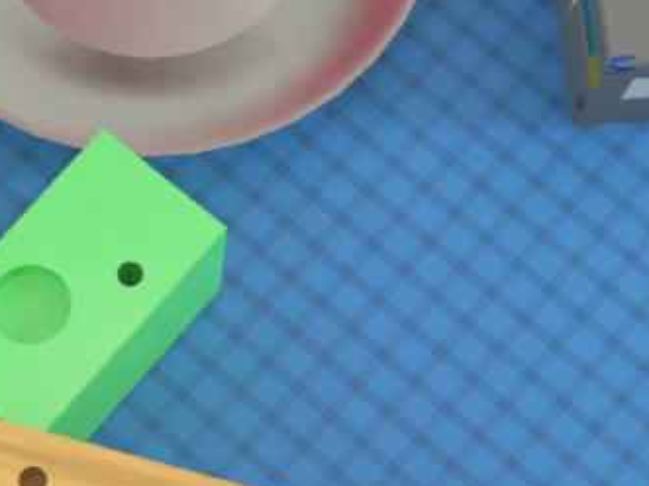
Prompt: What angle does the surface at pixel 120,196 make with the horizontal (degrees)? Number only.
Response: 0

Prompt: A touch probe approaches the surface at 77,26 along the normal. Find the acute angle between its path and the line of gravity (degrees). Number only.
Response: 0

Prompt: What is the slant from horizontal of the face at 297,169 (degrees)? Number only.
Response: 0

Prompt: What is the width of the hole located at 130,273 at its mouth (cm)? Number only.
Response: 0.6

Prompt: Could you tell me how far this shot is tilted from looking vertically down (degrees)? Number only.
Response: 19

